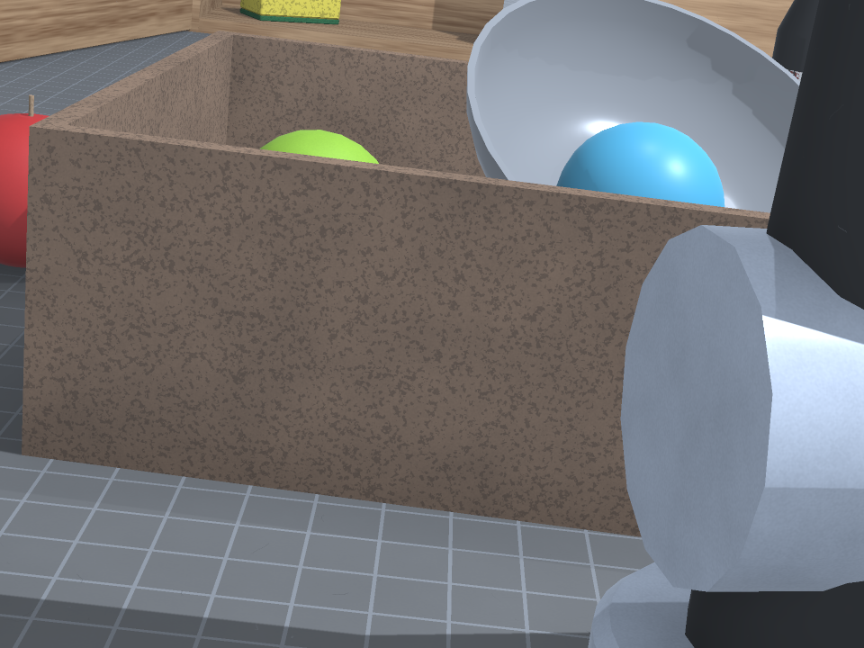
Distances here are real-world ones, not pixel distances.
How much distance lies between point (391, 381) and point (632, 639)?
0.155 metres

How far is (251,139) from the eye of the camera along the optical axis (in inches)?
29.98

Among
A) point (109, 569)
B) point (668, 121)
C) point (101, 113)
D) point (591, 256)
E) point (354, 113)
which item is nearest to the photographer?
point (109, 569)

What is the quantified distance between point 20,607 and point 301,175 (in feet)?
0.537

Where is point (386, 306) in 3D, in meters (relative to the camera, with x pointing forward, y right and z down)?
(0.480, -0.016, -0.006)

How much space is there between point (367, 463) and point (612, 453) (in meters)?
0.086

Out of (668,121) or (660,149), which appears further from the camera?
(668,121)

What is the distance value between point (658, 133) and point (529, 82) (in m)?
0.095

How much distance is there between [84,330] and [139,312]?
0.021 m

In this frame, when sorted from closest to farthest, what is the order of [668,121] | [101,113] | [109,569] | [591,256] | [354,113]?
1. [109,569]
2. [591,256]
3. [101,113]
4. [668,121]
5. [354,113]

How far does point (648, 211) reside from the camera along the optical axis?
1.523ft

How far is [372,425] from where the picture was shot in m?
0.494

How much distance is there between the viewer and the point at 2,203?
673 mm

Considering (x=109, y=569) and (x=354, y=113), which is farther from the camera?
(x=354, y=113)

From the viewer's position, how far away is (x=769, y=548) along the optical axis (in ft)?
1.007

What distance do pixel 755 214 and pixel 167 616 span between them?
8.98 inches

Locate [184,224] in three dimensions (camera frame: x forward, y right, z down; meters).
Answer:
(0.476, -0.084, -0.034)

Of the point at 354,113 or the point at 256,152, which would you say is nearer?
the point at 256,152

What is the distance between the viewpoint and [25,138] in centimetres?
68.0

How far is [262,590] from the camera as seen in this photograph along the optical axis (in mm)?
434

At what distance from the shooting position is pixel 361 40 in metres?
1.635

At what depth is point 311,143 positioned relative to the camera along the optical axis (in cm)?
68.3

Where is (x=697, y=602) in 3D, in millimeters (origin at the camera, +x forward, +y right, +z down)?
(361, 68, 72)
